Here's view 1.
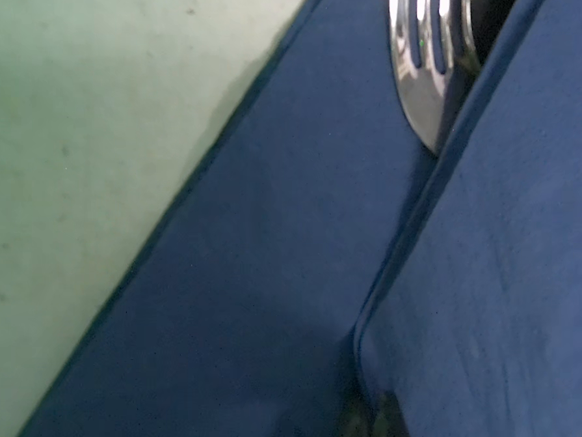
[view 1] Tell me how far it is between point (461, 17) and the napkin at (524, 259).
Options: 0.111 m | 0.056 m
0.056 m
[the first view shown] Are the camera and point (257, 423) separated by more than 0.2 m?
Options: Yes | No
No
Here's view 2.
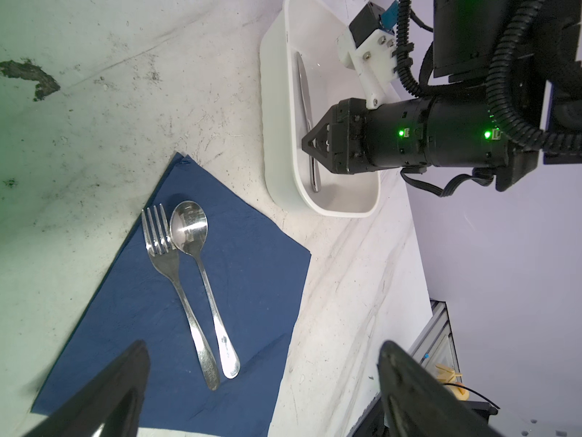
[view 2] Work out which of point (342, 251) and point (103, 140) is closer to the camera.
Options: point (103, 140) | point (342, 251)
point (103, 140)
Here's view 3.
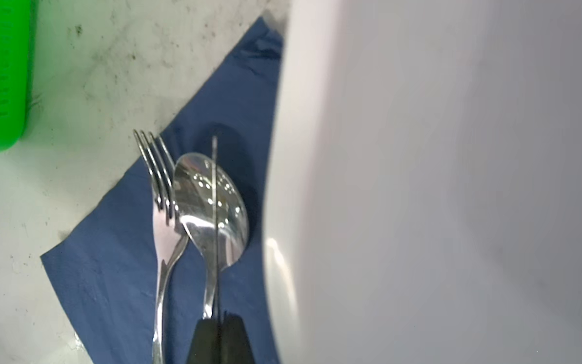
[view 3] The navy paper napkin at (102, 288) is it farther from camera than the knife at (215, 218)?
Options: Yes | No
Yes
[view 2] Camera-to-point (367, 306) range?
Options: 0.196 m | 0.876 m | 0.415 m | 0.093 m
0.415 m
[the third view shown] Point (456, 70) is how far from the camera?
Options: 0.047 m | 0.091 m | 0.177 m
0.091 m
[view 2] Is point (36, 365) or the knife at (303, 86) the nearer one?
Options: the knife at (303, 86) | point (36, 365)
point (36, 365)
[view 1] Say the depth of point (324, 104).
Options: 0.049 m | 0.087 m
0.087 m
